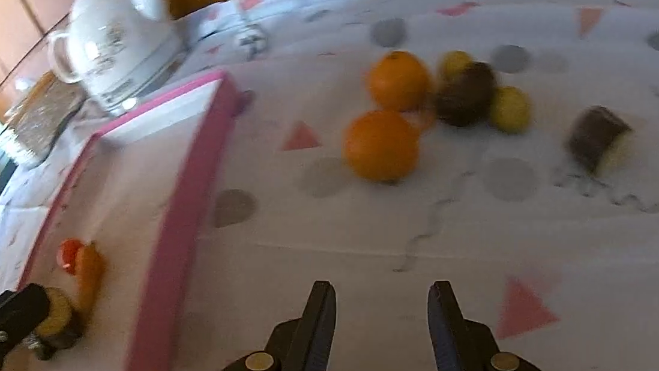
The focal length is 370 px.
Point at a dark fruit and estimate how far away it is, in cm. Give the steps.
Pixel: (464, 99)
Opposite edges: (453, 79), (484, 117)
Size in pixels = sqrt((484 - 453)^2 + (117 - 79)^2) = 49 px
Real size: about 2.8 cm
Distance from the camera = focal length * real size / size in pixels = 370 * 2.8 / 49 = 21.1 cm
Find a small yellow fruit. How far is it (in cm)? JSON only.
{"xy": [510, 110], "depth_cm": 19.4}
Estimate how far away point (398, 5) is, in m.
0.331
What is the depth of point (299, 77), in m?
0.279
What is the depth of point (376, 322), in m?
0.150
